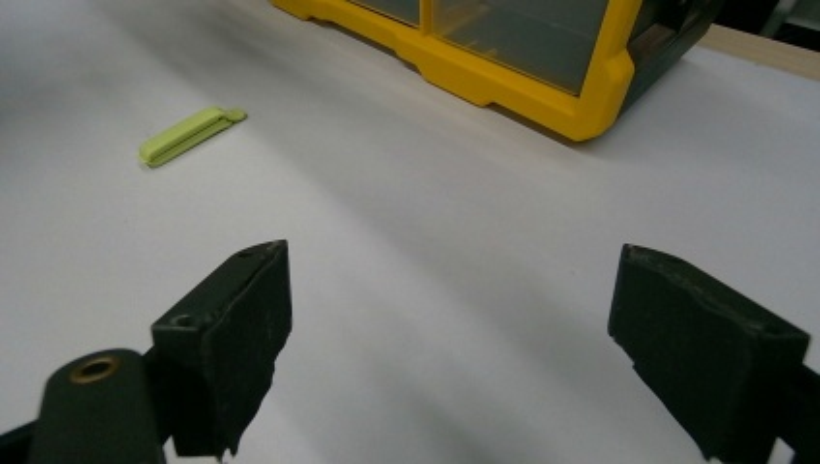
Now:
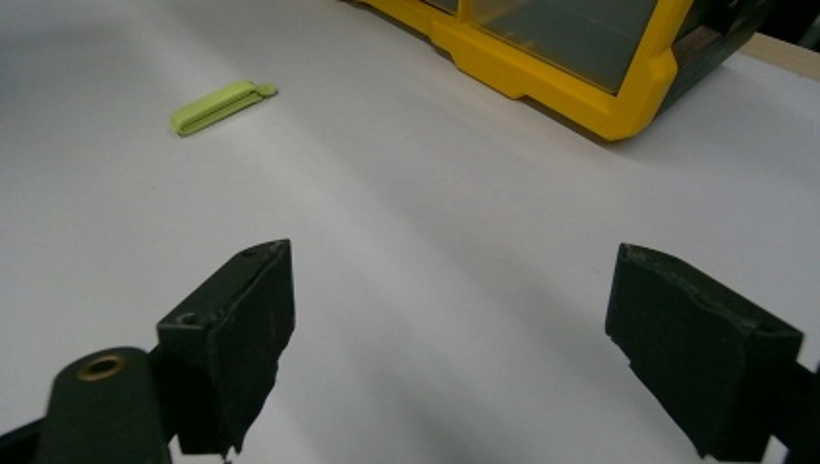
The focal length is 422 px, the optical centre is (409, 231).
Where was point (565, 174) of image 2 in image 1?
[536, 178]
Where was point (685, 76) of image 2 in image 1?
[645, 73]
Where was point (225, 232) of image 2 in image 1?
[199, 262]
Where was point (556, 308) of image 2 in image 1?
[533, 313]
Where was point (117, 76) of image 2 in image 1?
[84, 111]
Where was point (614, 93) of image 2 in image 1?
[576, 95]
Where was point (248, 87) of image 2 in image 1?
[217, 114]
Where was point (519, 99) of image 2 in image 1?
[487, 106]
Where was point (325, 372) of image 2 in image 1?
[306, 396]
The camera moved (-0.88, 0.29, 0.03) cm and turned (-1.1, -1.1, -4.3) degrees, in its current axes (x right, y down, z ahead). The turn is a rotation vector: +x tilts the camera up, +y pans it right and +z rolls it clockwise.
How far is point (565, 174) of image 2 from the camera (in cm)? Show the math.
In image 1: (536, 178)
Lens distortion: small
Corrected for the turn = (536, 178) rotated by (1.1, 1.1, 4.3) degrees = (549, 179)
Parallax in x = 549 - 565 = -16 px
Pixels from centre = 549 - 409 = 140 px
Depth = (focal length × move right - pixels from centre × move ahead) / parallax = (422 × (-0.88) - 140 × 0.03) / (-16) = (-371.36 - 4.2) / (-16) = -375.56 / (-16) = 23.5 cm
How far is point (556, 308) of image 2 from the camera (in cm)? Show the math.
In image 1: (533, 313)
Lens distortion: small
Corrected for the turn = (533, 313) rotated by (1.1, 1.1, 4.3) degrees = (535, 314)
Parallax in x = 535 - 556 = -21 px
Pixels from centre = 535 - 409 = 126 px
Depth = (focal length × move right - pixels from centre × move ahead) / parallax = (422 × (-0.88) - 126 × 0.03) / (-21) = (-371.36 - 3.78) / (-21) = -375.14 / (-21) = 17.9 cm
